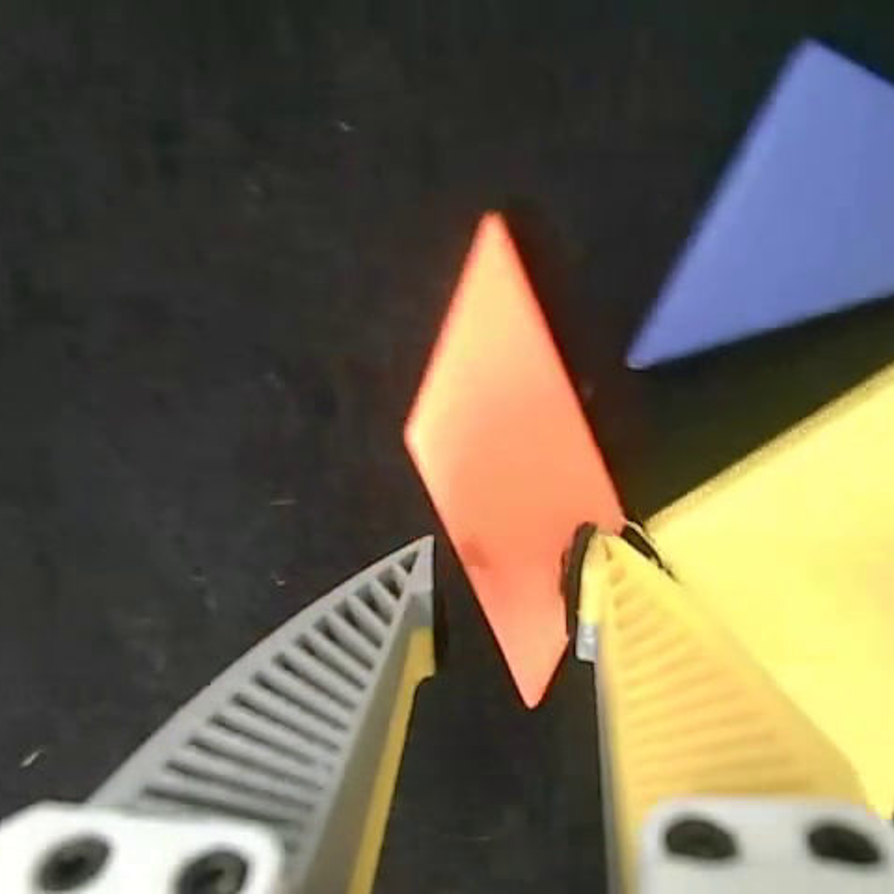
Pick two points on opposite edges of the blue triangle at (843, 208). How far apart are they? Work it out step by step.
Physical size ~ 3.7 cm
Endpoints: (797, 48), (870, 299)
Size in the image = sqrt((870 - 797)**2 + (299 - 48)**2) = 261 px
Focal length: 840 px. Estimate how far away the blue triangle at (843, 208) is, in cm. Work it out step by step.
Depth = focal length * physical size / size in the image = 840 * 3.7 / 261 = 11.9 cm
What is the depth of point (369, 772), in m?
0.09
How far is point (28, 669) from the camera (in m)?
0.15
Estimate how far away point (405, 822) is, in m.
0.15
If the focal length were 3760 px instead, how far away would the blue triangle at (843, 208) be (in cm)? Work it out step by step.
Depth = focal length * physical size / size in the image = 3760 * 3.7 / 261 = 53.3 cm
